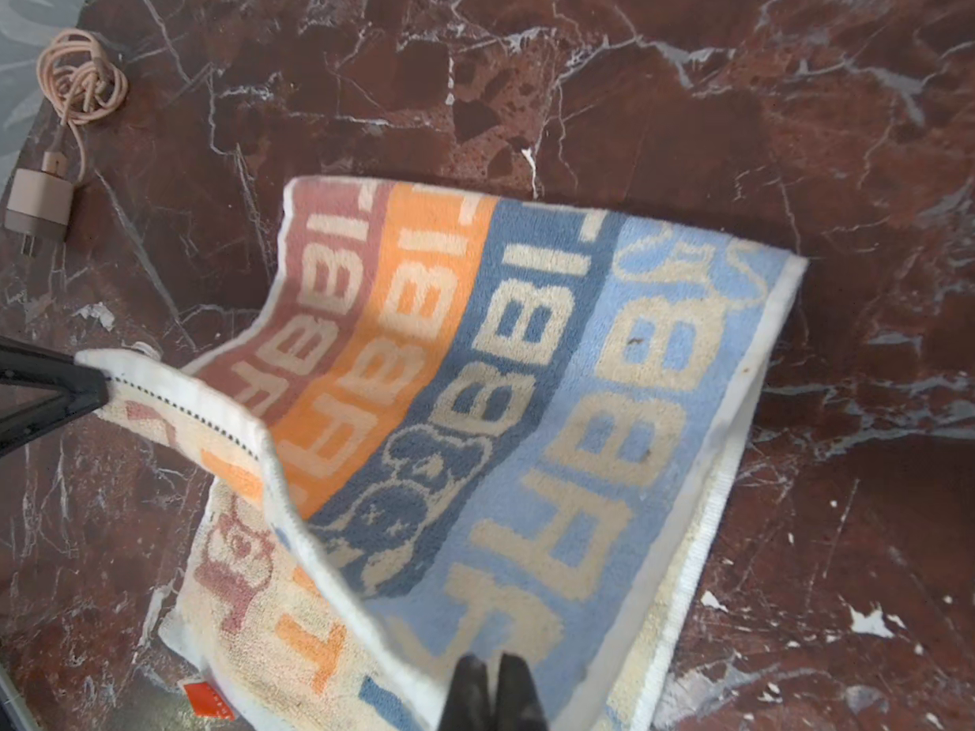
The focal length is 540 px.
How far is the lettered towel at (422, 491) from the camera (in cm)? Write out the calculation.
Real size ~ 25.5 cm
Edges: (111, 386), (696, 583)
Apparent size = sqrt((696 - 111)**2 + (583 - 386)**2) = 617 px
Distance = focal length * real size / apparent size = 540 * 25.5 / 617 = 22.3 cm
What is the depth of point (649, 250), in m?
0.216
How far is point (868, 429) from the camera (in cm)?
19.2
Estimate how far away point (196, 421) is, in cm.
21.3
